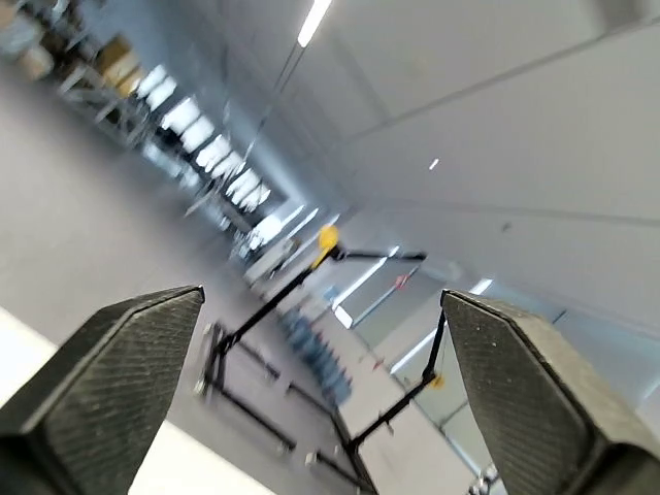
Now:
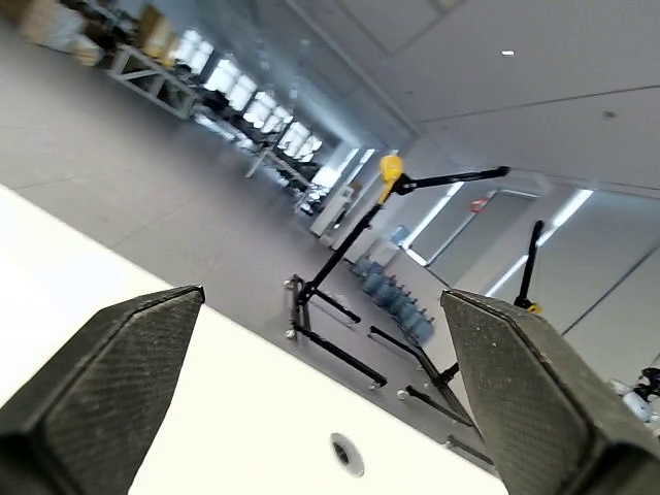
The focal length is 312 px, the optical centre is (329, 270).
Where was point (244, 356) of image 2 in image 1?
hidden
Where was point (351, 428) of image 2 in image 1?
out of view
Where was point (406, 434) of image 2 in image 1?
out of view
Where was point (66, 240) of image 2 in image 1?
out of view
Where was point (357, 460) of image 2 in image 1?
out of view
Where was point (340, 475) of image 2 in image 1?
out of view
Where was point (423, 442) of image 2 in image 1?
out of view
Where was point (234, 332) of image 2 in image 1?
hidden
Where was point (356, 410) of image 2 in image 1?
out of view
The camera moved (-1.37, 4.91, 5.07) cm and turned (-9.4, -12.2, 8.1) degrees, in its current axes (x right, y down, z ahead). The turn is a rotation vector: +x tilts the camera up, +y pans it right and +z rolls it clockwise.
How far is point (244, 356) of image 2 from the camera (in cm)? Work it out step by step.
Match in image 1: hidden, so can't triangulate
Depth by eye ≈ 42.0 cm
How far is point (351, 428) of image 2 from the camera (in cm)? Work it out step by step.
Match in image 1: out of view, so can't triangulate
Depth by eye ≈ 44.8 cm
